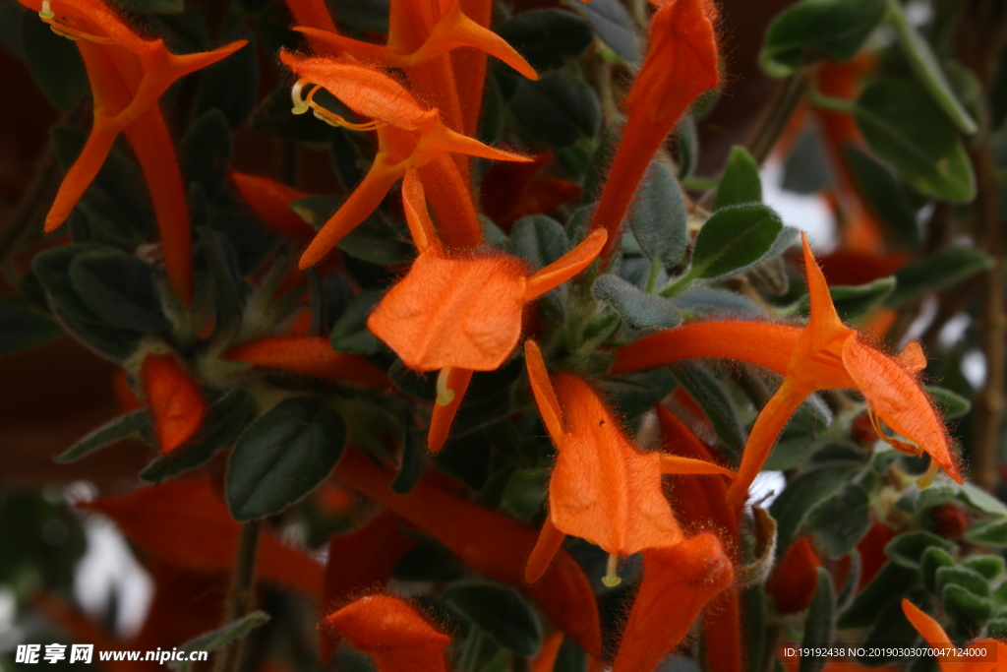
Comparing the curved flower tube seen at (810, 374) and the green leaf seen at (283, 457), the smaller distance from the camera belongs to the curved flower tube.
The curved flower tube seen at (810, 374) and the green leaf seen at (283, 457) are 11 centimetres apart.
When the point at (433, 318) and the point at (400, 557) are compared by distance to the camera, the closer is the point at (433, 318).
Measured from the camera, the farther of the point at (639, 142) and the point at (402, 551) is the point at (402, 551).
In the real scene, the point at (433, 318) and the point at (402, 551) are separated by 13 centimetres, point to point.
